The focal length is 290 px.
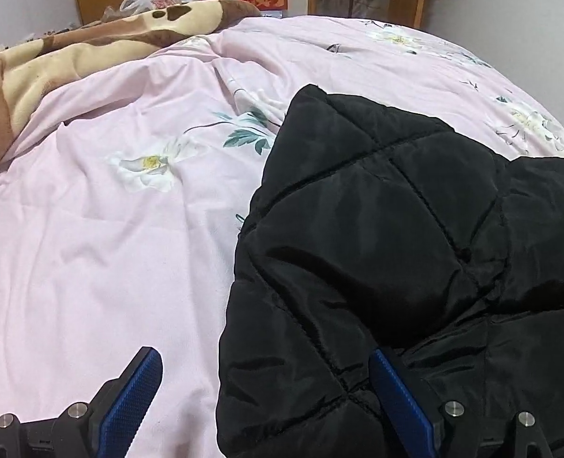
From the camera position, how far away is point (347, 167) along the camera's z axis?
151mm

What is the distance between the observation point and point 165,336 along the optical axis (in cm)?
18.1

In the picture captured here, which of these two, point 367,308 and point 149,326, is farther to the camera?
point 149,326

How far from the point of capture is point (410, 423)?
0.064m

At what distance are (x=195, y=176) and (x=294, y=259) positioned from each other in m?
0.163

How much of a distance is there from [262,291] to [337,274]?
0.035 m

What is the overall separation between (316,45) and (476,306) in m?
0.670

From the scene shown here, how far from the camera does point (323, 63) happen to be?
1.518 feet

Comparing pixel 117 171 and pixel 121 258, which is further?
pixel 117 171

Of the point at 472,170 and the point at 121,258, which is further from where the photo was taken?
the point at 121,258

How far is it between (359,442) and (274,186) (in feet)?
0.407

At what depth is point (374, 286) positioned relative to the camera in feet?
0.400

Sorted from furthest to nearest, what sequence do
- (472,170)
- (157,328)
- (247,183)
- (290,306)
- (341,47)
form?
(341,47) → (247,183) → (157,328) → (472,170) → (290,306)

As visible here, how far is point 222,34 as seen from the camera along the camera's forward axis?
1.840 ft

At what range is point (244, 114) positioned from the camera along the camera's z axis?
0.337m

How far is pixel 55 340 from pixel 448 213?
0.975ft

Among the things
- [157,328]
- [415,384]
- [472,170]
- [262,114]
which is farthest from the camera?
[262,114]

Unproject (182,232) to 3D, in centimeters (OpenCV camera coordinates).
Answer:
(-8.3, 0.1, 23.3)

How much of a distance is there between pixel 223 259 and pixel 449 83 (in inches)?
23.08

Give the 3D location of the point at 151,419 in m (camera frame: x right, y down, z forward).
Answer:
(-0.084, 0.119, 0.141)

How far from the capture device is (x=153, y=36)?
571mm

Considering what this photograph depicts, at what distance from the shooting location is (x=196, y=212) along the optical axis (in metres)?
0.231

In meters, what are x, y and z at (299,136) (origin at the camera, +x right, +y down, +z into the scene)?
(0.010, -0.054, 0.161)
